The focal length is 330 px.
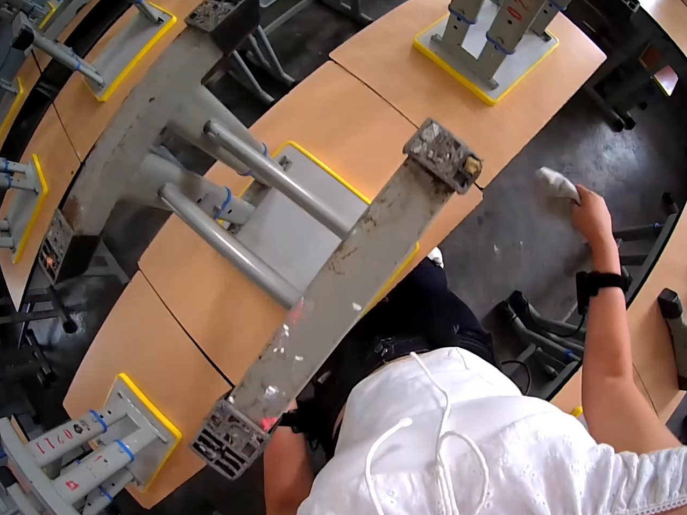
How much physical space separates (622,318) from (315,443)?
0.51 metres

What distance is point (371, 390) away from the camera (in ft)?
1.24

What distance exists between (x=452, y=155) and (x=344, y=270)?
10.6 cm

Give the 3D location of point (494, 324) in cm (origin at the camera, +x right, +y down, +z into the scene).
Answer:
(61.7, 26.8, 123.3)

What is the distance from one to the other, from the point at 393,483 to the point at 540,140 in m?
1.57

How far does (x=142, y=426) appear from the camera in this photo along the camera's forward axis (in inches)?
24.81

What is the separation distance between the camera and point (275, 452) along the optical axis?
39.2 cm

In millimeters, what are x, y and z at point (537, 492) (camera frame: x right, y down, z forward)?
(120, 144, 140)

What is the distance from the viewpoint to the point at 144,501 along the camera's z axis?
66.2cm

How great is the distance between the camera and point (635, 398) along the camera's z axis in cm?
21.5

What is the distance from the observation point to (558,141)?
50.67 inches

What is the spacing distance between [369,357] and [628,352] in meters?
0.36

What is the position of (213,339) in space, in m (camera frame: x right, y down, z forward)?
(-0.291, 0.178, 0.680)

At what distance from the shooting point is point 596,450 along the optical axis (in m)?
0.15

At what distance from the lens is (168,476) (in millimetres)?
663

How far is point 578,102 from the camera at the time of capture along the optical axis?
1.23 metres

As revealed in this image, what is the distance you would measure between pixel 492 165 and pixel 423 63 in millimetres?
271
